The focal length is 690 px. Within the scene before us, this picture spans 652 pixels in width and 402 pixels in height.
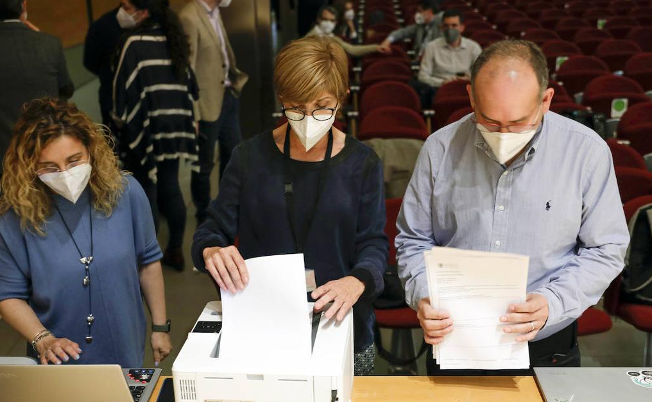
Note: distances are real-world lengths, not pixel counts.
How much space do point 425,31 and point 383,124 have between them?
3526 millimetres

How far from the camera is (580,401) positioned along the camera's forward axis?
5.29ft

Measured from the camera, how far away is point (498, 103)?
159 cm

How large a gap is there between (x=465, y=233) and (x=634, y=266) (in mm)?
1636

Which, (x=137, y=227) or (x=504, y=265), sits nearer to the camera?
(x=504, y=265)

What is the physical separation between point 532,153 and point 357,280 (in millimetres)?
531

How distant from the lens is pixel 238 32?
6.64 m

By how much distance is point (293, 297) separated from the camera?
139 cm

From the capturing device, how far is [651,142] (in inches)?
183

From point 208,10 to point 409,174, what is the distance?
1.86 metres

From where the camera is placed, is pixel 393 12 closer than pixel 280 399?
No

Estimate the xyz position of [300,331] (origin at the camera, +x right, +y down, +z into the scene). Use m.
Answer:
(-0.05, 0.27, 1.40)

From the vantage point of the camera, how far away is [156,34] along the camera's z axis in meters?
3.89

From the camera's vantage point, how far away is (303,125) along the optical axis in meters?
1.74

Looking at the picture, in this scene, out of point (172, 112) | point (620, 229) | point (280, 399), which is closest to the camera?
point (280, 399)

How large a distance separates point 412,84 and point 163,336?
490cm

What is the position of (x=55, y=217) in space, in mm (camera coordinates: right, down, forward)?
(-753, 45, 1913)

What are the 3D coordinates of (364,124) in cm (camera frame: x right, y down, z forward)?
(28, -54, 491)

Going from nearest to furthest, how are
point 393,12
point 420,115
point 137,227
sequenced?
1. point 137,227
2. point 420,115
3. point 393,12

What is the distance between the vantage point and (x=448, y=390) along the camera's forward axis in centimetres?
171

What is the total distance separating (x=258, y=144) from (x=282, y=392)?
0.73 meters

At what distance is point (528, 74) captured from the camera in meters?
1.58

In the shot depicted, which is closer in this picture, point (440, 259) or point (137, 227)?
point (440, 259)
